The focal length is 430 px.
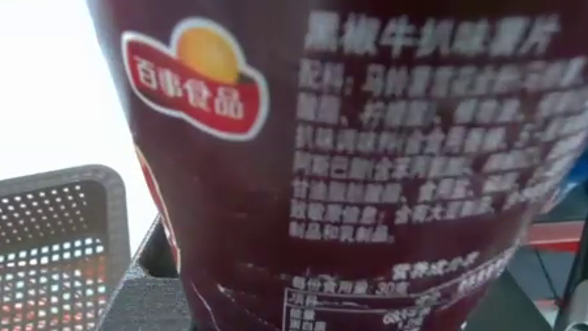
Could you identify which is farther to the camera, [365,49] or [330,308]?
[330,308]

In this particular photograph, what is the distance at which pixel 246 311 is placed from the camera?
6.3cm

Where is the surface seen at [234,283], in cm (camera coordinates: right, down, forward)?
(-0.8, 1.6, 6.0)

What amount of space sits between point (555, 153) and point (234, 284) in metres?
0.042

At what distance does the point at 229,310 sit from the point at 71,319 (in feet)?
1.315

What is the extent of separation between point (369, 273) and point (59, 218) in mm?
427

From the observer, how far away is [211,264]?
0.196 feet

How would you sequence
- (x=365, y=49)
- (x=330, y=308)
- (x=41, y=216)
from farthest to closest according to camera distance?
(x=41, y=216), (x=330, y=308), (x=365, y=49)

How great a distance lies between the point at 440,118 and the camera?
4.1 cm

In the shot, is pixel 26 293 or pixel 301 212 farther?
pixel 26 293

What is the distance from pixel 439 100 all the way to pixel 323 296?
31 mm

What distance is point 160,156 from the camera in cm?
5.1

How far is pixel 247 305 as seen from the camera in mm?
62

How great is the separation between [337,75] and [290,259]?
0.026 meters

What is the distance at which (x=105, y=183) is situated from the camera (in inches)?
15.31

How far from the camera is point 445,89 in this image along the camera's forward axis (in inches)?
1.55

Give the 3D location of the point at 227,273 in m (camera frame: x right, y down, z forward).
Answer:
(-0.009, 0.015, 0.059)

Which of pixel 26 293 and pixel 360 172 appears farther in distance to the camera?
pixel 26 293

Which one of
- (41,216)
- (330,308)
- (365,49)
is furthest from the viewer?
(41,216)

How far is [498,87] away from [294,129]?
1.8 centimetres

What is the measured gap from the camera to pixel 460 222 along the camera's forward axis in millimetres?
50

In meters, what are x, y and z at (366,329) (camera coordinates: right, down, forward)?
(0.010, 0.023, 0.062)

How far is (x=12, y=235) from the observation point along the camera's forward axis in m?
0.402
